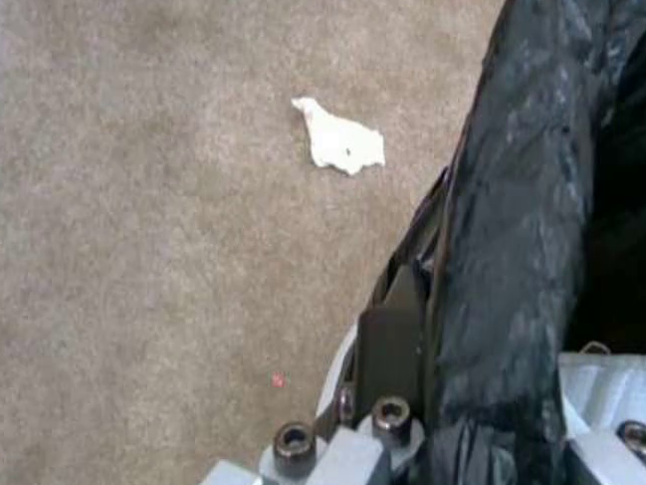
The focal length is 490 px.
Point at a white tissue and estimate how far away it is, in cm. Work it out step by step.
Pixel: (339, 141)
Endpoints: (320, 167), (345, 118)
Size in the image = √((345 − 320)² + (167 − 118)²) = 55 px
Real size ≈ 6.7 cm
Depth = focal length × real size / size in the image = 490 × 6.7 / 55 = 59.7 cm
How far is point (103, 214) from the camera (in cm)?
50.0
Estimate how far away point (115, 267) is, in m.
0.487
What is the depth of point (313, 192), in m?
0.594
